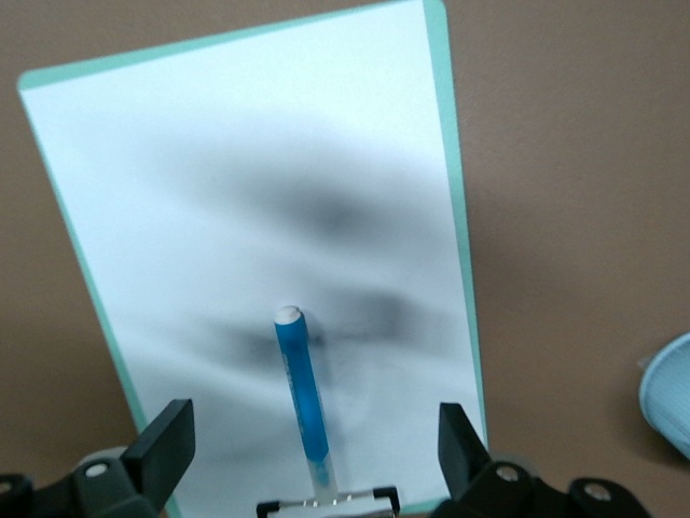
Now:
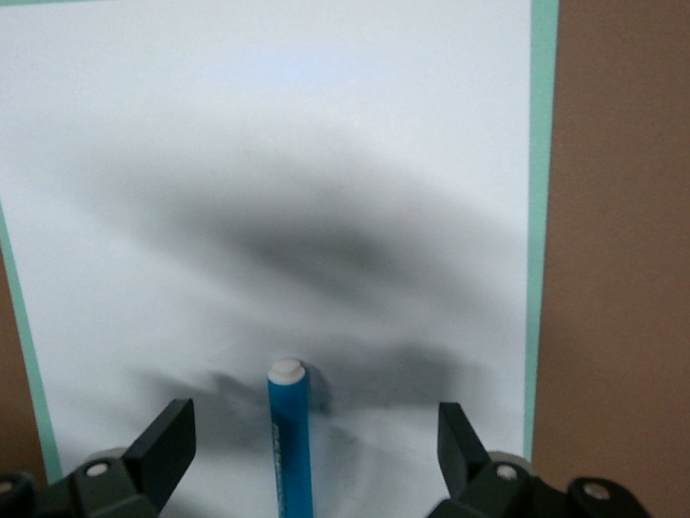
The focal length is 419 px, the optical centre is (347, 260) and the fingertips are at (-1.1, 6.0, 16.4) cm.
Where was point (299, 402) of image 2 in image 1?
[299, 337]
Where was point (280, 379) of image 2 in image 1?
[283, 320]
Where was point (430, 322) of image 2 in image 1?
[392, 269]
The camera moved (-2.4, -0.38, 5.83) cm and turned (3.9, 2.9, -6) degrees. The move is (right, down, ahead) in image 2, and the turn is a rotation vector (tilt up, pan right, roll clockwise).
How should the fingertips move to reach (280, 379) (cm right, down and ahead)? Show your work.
Match in image 1: (283, 320)
Lens distortion: small
Without the rotation = (283, 320) rotated by (-3.9, -2.9, 6) degrees = (253, 342)
Disparity in y = 342 - 379 = -37 px
Pixels from centre = 342 - 260 = 82 px
Depth = (focal length × move down - pixels from centre × move ahead) / disparity = (419 × (-0.38) - 82 × 5.83) / (-37) = (-159.22 - 478.06) / (-37) = -637.28 / (-37) = 17.2 cm
Right of the camera = (x - centre x) × depth / focal length = (280 - 347) × 17.2 / 419 = -2.8 cm
Down from the camera = (y - centre y) × depth / focal length = (379 - 260) × 17.2 / 419 = 4.9 cm
Offset = (right, down, depth) - fingertips = (-2.8, 4.9, 17.2) - (-1.1, 6.0, 16.4) = (-1.7, -1.1, 0.8) cm
Between the fingers? maybe
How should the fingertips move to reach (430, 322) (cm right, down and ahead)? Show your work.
Match in image 1: (392, 269)
Lens distortion: small
Without the rotation = (392, 269) rotated by (-3.9, -2.9, 6) degrees = (368, 301)
Disparity in x = 368 - 430 = -62 px
Pixels from centre = 368 - 347 = 21 px
Depth = (focal length × move right - pixels from centre × move ahead) / disparity = (419 × (-2.4) - 21 × 5.83) / (-62) = (-1005.6 - 122.43) / (-62) = -1128.03 / (-62) = 18.2 cm
Right of the camera = (x - centre x) × depth / focal length = (430 - 347) × 18.2 / 419 = 3.6 cm
Down from the camera = (y - centre y) × depth / focal length = (322 - 260) × 18.2 / 419 = 2.7 cm
Offset = (right, down, depth) - fingertips = (3.6, 2.7, 18.2) - (-1.1, 6.0, 16.4) = (4.7, -3.3, 1.8) cm
Between the fingers? no
